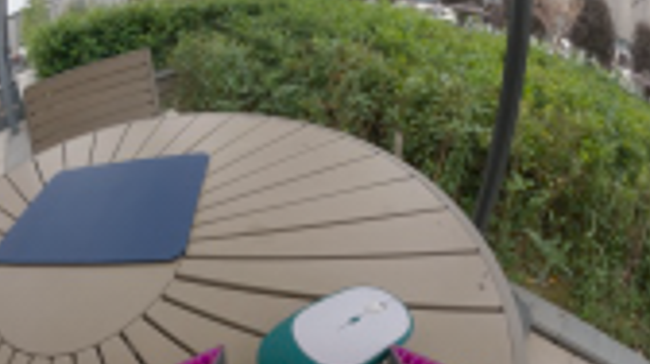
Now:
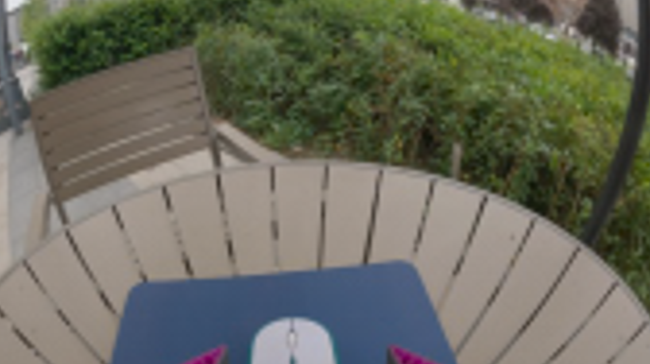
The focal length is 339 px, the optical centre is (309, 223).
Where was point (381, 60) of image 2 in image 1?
[335, 61]
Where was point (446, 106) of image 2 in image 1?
[392, 100]
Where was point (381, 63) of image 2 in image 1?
[334, 64]
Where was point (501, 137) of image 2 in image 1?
[435, 124]
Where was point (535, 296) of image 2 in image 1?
[299, 174]
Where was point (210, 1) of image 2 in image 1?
[194, 12]
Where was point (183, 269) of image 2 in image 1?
[86, 166]
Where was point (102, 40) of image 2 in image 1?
[93, 47]
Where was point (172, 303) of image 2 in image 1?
[72, 178]
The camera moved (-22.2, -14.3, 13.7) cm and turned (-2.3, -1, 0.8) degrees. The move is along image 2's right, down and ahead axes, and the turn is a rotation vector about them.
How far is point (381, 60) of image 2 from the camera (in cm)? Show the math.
Same point in image 1: (335, 61)
Lens distortion: too large to triangulate
Estimated depth ≈ 164.5 cm
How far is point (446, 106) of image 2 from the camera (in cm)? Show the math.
Same point in image 1: (392, 100)
Lens distortion: too large to triangulate
Estimated depth ≈ 146.1 cm
